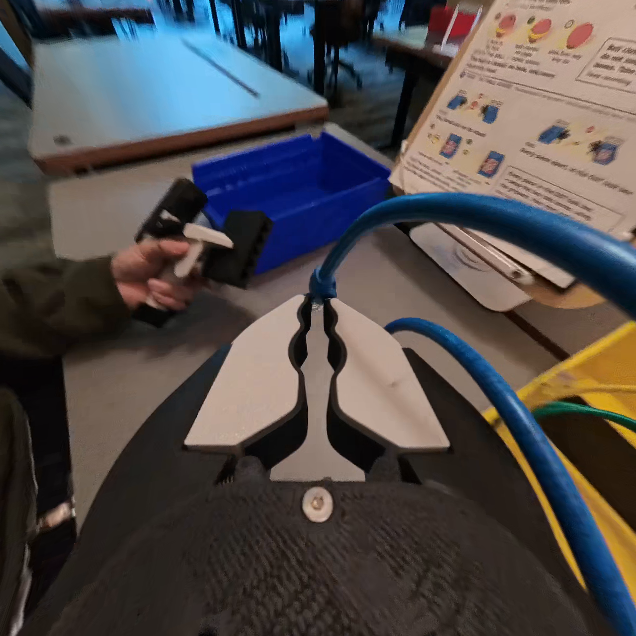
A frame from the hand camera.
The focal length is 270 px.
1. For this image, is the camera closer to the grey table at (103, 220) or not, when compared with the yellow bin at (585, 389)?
no
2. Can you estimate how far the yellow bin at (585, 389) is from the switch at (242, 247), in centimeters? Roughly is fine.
35 cm
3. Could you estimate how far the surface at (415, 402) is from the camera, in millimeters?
75 mm
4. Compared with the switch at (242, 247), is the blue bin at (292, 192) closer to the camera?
no
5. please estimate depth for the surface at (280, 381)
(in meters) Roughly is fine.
0.08 m
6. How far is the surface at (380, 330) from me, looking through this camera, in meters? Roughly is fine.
0.10 m
